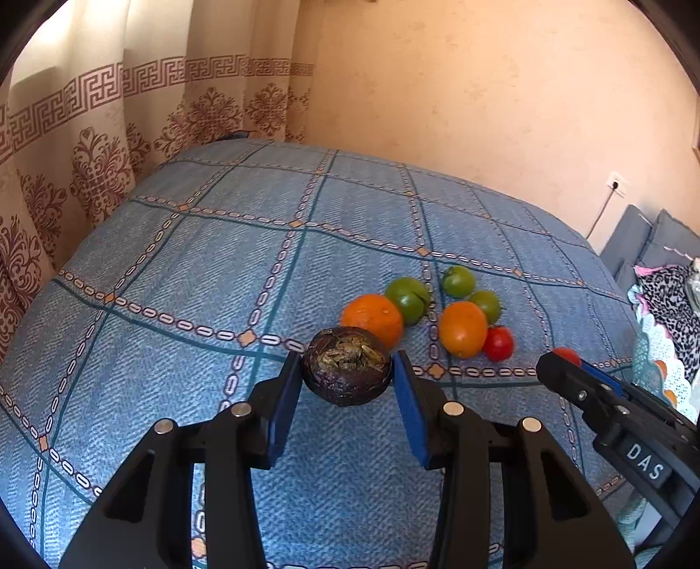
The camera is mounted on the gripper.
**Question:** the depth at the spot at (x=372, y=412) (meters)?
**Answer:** 0.144 m

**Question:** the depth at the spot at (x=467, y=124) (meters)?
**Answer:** 0.828 m

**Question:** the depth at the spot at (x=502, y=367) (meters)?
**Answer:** 0.179 m

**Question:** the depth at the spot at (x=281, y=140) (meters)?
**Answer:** 0.638 m

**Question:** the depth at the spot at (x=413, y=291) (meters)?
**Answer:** 0.179 m

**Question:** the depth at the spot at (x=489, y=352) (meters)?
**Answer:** 0.177 m

